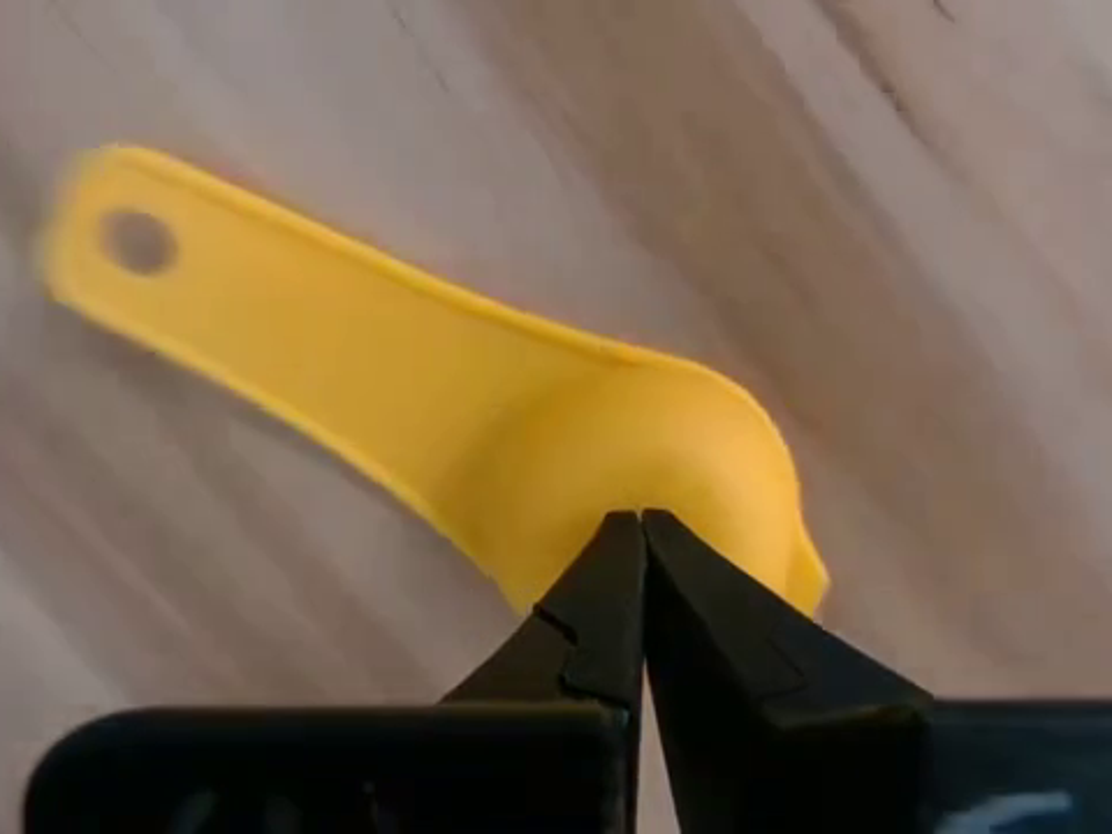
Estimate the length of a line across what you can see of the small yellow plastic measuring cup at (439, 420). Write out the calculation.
Actual size ≈ 12.2 cm
Endpoints: (48, 267), (822, 570)
Size in the image = √((822 - 48)² + (570 - 267)²) = 831 px
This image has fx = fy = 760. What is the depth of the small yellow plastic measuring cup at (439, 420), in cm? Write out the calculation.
Depth = focal length · actual size / size in the image = 760 · 12.2 / 831 = 11.2 cm
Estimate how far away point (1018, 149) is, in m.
0.100
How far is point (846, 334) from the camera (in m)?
0.106
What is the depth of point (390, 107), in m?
0.102
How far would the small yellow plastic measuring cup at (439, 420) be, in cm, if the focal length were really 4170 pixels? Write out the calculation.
Depth = focal length · actual size / size in the image = 4170 · 12.2 / 831 = 61.2 cm
